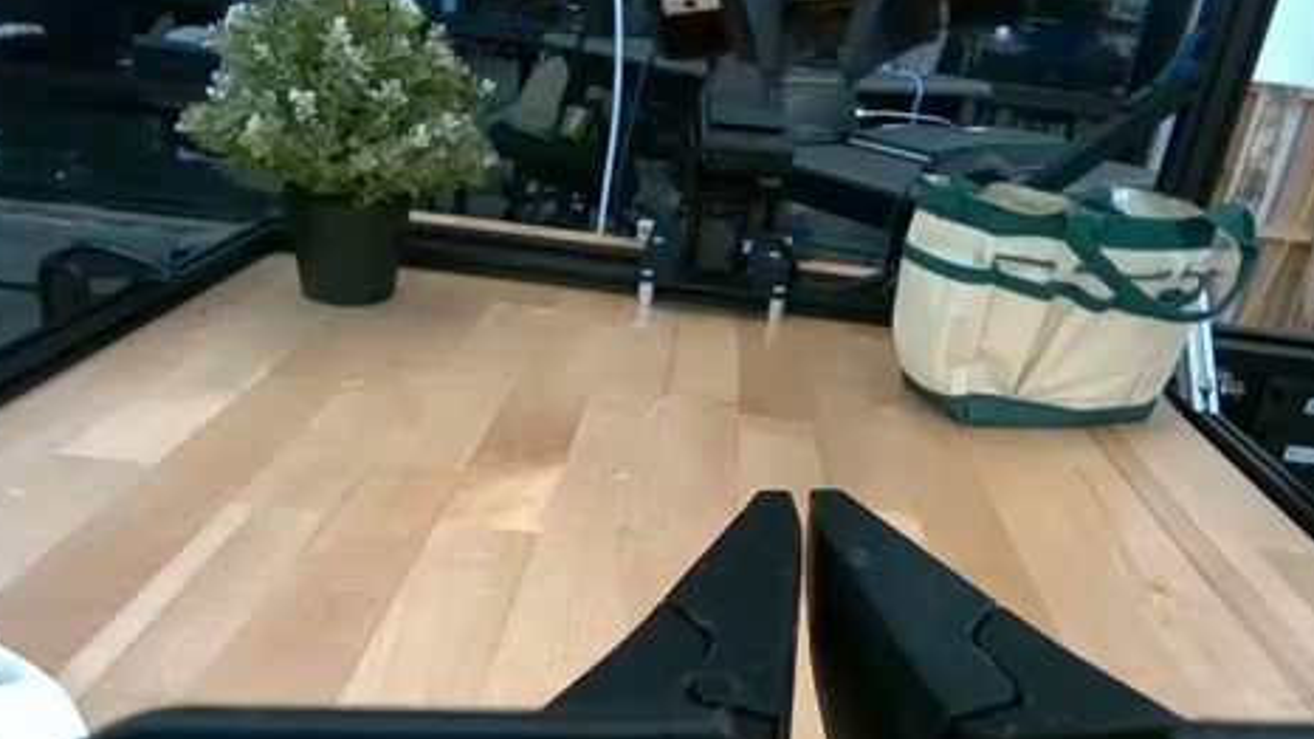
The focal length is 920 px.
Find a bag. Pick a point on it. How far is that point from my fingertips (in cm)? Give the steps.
Where the fingertips would meet: pixel (794, 529), depth ≈ 11.0 cm
Bag: pixel (1055, 300), depth ≈ 56.9 cm
Ahead = object depth - fingertip depth = 56.9 - 11.0 = 45.9 cm
Right of the fingertips ≈ 20.6 cm
Down from the fingertips ≈ -6.2 cm
Total distance = √(ahead² + right² + down²) = √(45.9² + 20.6² + (-6.2)²) = 50.7 cm
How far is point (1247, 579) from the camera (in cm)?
47.8
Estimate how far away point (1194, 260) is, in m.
0.582
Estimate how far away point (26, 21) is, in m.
2.049
